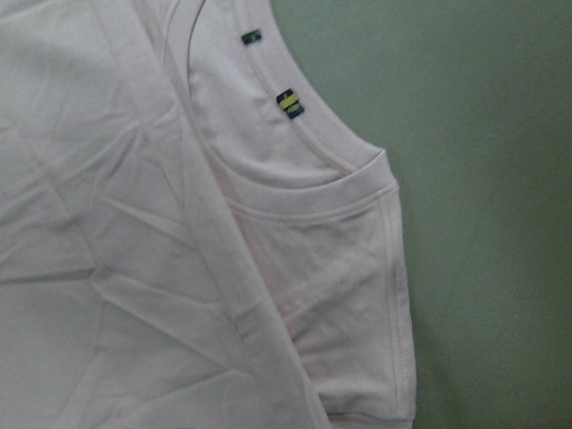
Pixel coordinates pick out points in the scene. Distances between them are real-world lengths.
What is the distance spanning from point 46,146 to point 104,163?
0.04m

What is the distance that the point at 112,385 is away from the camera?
0.26 metres

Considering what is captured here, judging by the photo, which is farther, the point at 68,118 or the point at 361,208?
the point at 68,118

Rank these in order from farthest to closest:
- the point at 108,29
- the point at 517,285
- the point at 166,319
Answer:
the point at 108,29 → the point at 166,319 → the point at 517,285

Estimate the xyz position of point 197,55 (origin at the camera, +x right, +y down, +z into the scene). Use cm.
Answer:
(-5.7, -10.1, 26.5)

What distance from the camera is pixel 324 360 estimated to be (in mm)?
241

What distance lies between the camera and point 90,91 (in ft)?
0.89

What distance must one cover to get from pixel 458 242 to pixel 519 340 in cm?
6.3

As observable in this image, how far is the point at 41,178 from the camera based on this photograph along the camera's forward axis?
27.1 centimetres

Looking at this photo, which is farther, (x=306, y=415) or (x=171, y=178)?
(x=171, y=178)

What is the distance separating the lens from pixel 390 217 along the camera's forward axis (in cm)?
24.3

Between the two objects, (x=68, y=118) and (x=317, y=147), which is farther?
(x=68, y=118)

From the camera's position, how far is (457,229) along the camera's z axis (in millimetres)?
239

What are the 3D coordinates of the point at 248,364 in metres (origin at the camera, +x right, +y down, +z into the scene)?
(-0.023, 0.090, 0.246)

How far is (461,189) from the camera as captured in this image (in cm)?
24.1

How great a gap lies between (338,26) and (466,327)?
195mm

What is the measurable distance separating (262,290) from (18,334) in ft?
0.53

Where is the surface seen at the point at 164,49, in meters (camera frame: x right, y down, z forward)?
(-0.079, -0.106, 0.268)

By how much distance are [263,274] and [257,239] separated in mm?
22

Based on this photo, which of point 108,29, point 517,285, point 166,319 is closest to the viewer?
point 517,285

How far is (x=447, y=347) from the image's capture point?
0.771ft

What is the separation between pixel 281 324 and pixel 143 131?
149 millimetres

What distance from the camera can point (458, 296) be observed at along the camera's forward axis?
0.24 metres
